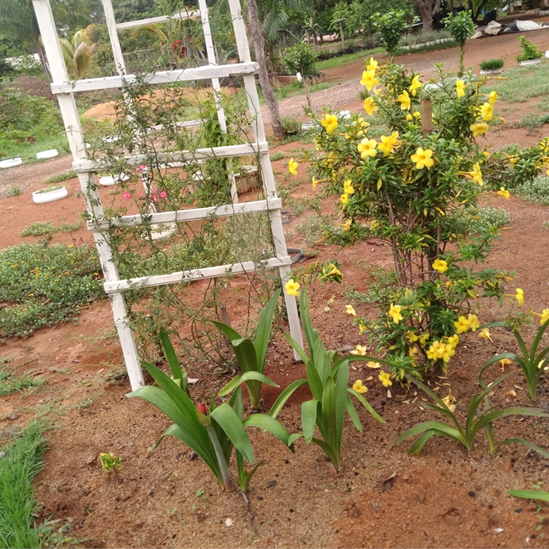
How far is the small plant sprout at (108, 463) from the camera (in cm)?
232.0
